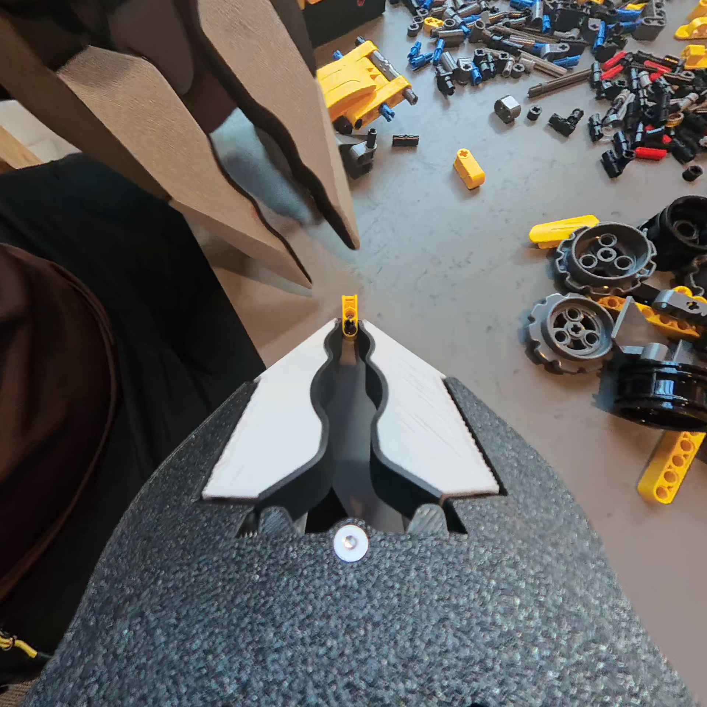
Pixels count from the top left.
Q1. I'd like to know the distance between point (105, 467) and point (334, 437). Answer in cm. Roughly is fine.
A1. 20 centimetres.

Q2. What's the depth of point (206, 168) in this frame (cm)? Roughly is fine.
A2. 11 centimetres.

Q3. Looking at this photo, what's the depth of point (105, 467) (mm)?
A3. 226 millimetres.

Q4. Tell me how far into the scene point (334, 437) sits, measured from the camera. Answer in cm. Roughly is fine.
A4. 14 centimetres.

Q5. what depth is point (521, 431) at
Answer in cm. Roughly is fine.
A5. 14 centimetres.

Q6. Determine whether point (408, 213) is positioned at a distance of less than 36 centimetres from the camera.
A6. Yes.

